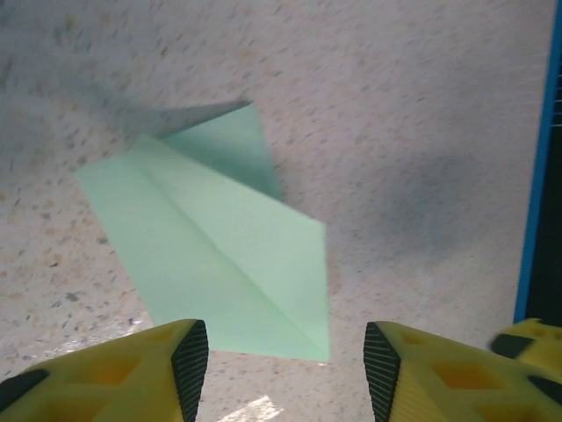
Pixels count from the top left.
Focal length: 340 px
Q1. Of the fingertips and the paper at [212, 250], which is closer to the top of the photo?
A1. the paper at [212, 250]

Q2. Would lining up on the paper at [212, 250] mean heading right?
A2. no

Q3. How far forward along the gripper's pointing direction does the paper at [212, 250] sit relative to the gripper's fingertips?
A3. 8.6 centimetres

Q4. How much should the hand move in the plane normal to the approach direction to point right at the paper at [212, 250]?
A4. left 4.0 centimetres, down 3.0 centimetres

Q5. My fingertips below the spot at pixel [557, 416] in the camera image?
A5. no

